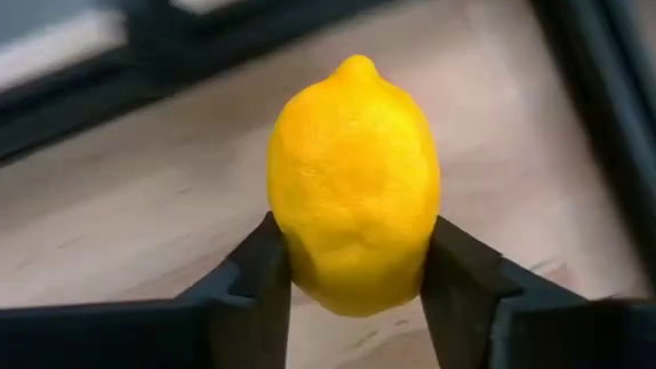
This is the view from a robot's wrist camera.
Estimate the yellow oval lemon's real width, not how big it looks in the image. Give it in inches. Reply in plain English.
That'd be about 1.6 inches.
